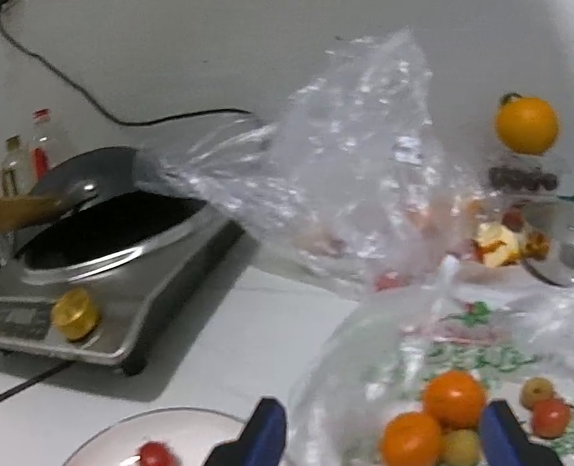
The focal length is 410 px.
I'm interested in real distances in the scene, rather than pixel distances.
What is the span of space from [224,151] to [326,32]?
0.269m

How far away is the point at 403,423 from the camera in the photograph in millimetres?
208

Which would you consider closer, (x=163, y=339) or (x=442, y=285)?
(x=442, y=285)

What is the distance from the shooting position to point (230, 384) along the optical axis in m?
0.315

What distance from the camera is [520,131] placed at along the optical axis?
487 mm

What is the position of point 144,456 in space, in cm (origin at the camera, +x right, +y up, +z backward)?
(-9.7, -13.2, -21.5)

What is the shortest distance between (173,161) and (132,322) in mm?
252

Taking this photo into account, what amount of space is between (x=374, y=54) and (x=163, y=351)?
356 mm

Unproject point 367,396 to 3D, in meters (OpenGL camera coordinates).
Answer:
(0.052, -0.109, -0.249)

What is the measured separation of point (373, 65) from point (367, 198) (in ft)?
0.450

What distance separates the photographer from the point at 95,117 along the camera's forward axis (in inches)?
28.39

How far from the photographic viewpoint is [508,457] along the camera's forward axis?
0.074 m

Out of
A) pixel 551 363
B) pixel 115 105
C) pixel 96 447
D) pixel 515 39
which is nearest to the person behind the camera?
pixel 96 447

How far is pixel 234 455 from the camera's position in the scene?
83mm

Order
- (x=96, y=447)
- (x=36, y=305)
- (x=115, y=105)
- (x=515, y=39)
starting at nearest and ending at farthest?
1. (x=96, y=447)
2. (x=36, y=305)
3. (x=515, y=39)
4. (x=115, y=105)

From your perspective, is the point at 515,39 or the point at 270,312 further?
the point at 515,39

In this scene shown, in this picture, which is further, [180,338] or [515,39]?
[515,39]

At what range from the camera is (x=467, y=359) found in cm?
27.6

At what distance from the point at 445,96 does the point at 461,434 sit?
0.555 meters

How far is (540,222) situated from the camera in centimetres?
39.2

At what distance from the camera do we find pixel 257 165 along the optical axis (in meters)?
0.511

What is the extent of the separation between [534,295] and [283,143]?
9.93 inches

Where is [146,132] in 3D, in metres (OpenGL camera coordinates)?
(-0.268, 0.194, -0.714)
